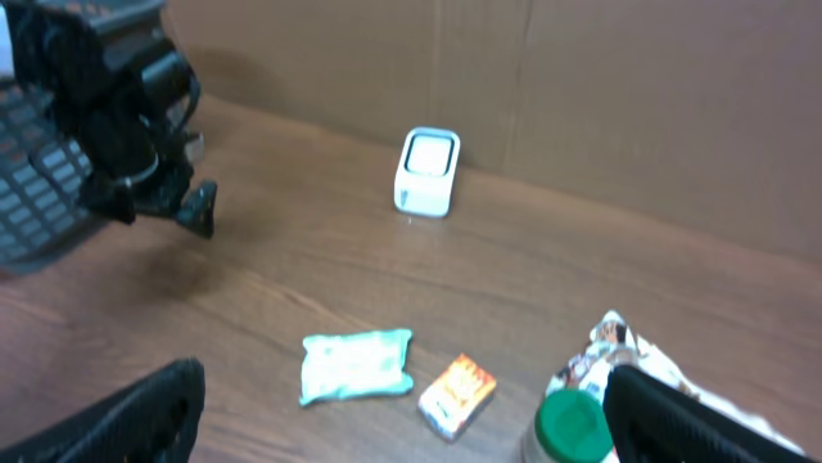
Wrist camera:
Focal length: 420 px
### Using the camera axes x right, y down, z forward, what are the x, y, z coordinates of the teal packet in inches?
-2.3, 5.9, 18.7

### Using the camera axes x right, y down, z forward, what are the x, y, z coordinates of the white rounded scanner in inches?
1.0, -2.9, 25.4

